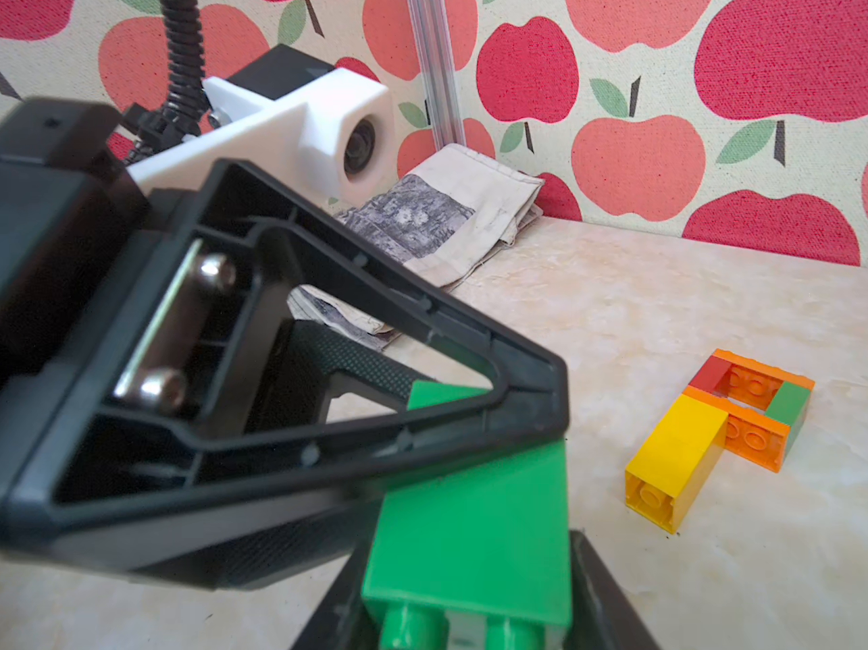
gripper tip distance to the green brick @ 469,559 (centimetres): 1.4
